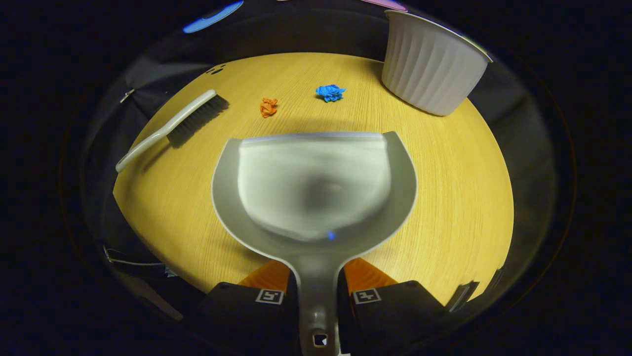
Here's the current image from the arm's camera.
**Is it the case that pixel (261, 215) is closer to the camera than pixel (428, 155)? Answer yes or no.**
yes

**I need to know which is nearer the camera, the desk at (444, 163) or pixel (347, 267).**
pixel (347, 267)

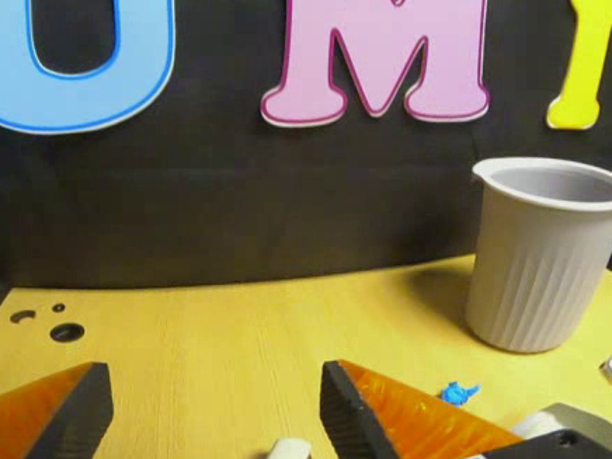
**Is it the case that pixel (152, 79) is closer to the camera than pixel (25, 449)? Answer yes or no.**
no

**I need to know which is nearer the camera, pixel (316, 281) or pixel (374, 115).**
pixel (374, 115)

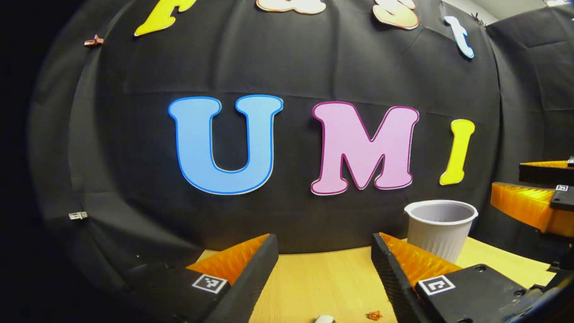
**Is it the case that pixel (351, 126) is closer to the camera than the bin at (440, 228)? Answer yes or no.**
no

**I need to know which is nearer the camera, pixel (163, 233) or pixel (315, 27).**
pixel (315, 27)

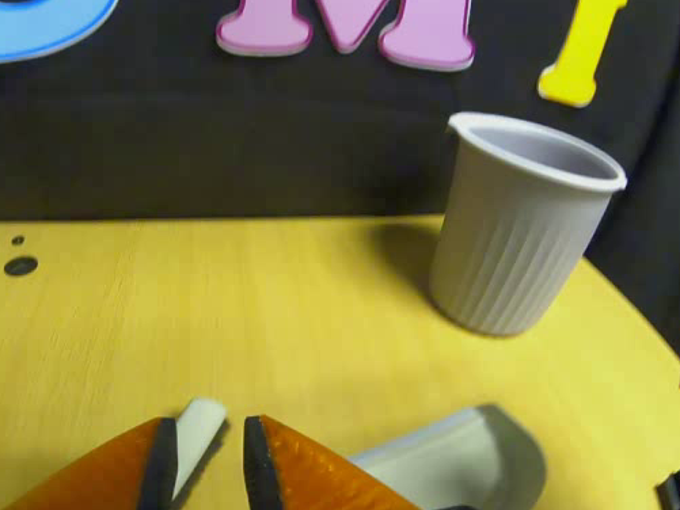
**Is it the case that pixel (225, 270) is closer to the camera than the dustpan at (458, 464)? Answer yes or no.**
no

**I need to know which is nearer the camera, pixel (265, 502) or pixel (116, 201).**
pixel (265, 502)

